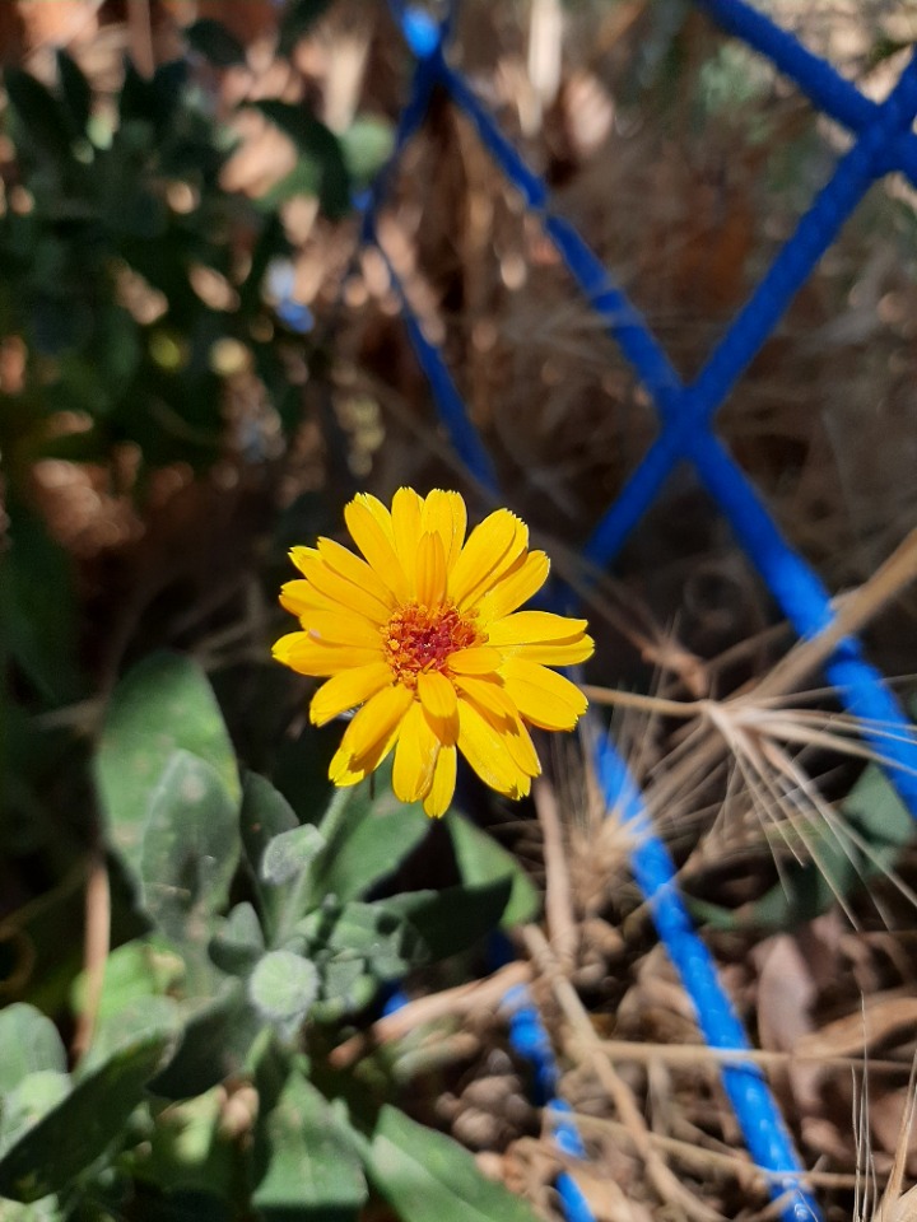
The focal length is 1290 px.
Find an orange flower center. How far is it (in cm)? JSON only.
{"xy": [427, 639], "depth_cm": 17.7}
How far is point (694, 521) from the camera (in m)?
0.314
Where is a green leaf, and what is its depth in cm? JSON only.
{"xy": [154, 740], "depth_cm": 24.6}
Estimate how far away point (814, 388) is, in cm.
28.9
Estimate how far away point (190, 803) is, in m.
0.210
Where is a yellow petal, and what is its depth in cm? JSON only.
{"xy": [414, 756], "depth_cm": 16.3}
